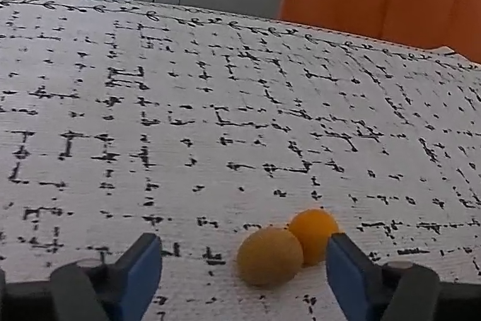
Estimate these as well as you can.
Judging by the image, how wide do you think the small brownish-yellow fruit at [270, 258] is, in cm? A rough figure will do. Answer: Somewhere near 3 centimeters.
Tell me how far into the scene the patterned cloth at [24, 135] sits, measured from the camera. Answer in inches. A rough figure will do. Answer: It's roughly 9 inches from the lens.
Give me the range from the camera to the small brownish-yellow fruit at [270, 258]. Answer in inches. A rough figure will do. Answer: 7 inches or so.
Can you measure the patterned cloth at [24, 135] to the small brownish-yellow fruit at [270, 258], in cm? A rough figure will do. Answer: About 14 centimeters, straight-line.
